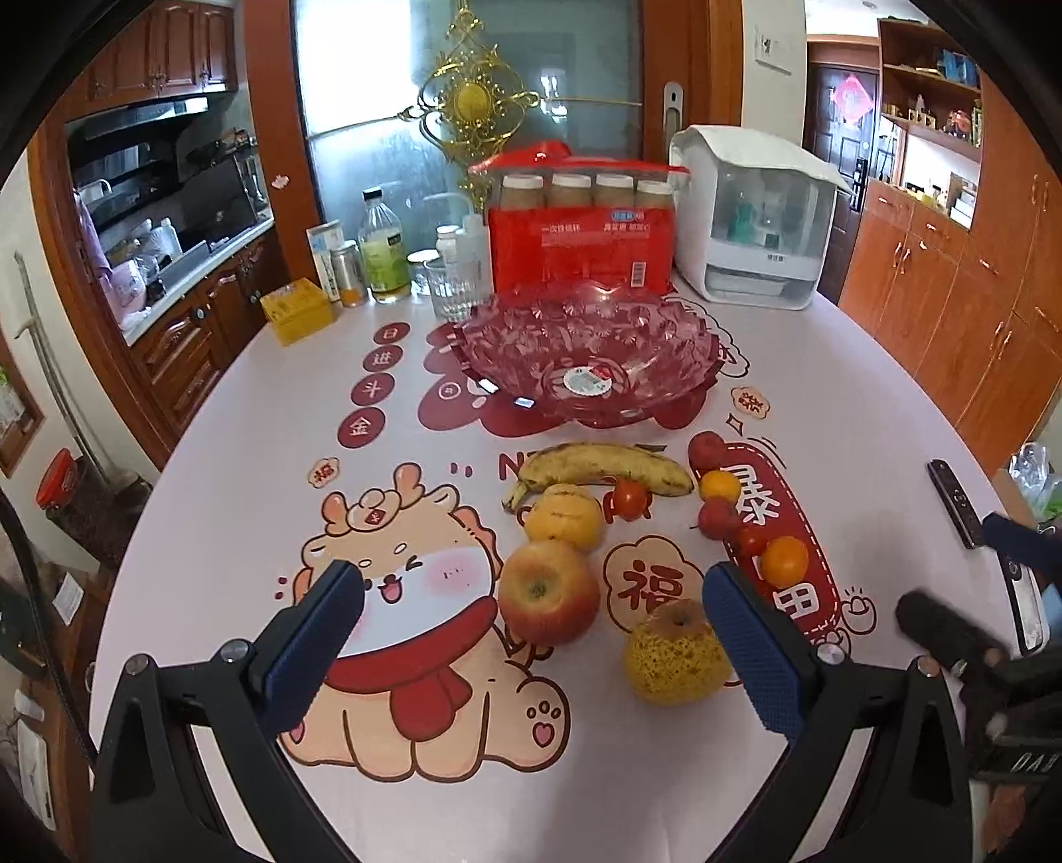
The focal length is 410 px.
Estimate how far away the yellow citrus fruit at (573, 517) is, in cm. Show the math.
Actual size ≈ 5.5 cm
Opposite edges: (530, 506), (605, 526)
Size in the image = √((605 − 530)² + (526 − 506)²) = 78 px
Depth = focal length × actual size ÷ size in the image = 410 × 5.5 ÷ 78 = 28.9 cm
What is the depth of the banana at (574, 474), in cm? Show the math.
Actual size ≈ 13.8 cm
Opposite edges: (516, 480), (680, 464)
Size in the image = √((680 − 516)² + (480 − 464)²) = 165 px
Depth = focal length × actual size ÷ size in the image = 410 × 13.8 ÷ 165 = 34.3 cm
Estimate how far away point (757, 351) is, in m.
0.502
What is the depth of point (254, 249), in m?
1.475
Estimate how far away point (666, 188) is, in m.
0.495
